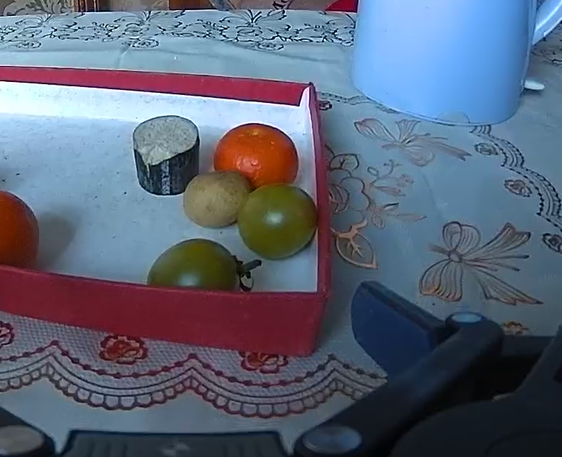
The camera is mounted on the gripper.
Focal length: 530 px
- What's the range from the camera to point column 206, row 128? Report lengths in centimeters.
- Approximately 34.2 centimeters.
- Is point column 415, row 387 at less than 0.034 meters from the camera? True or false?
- False.
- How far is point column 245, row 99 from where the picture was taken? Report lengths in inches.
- Approximately 13.3 inches.
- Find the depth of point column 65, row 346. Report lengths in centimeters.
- Approximately 19.4 centimeters.
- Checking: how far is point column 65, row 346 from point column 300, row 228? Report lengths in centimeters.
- Approximately 10.9 centimeters.
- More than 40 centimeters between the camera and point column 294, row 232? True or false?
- False.
